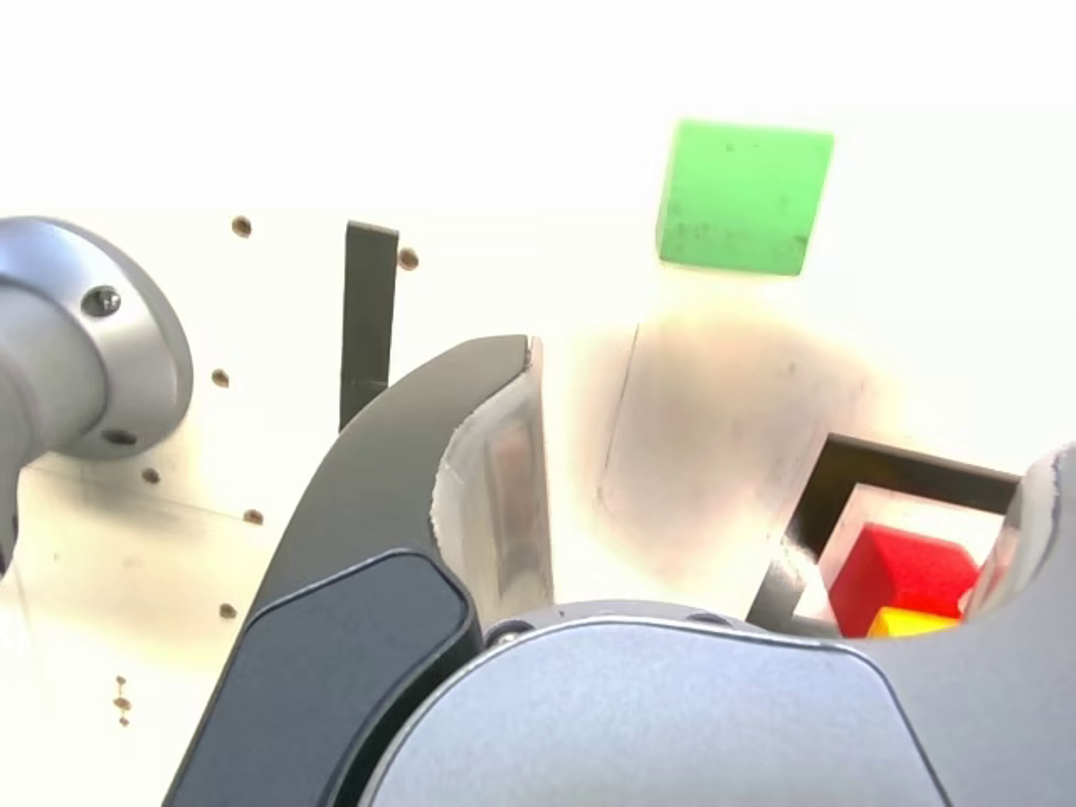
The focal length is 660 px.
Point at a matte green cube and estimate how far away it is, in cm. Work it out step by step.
Location: (742, 200)
Opposite edges: (665, 189), (817, 206)
Apparent size = √((817 − 665)² + (206 − 189)²) = 153 px
Physical size ≈ 4.5 cm
Distance = focal length × physical size / apparent size = 660 × 4.5 / 153 = 19.4 cm
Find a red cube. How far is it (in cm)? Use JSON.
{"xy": [898, 570], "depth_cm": 22.9}
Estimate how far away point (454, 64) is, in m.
0.20
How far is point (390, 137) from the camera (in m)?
0.21
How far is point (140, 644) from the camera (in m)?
0.35
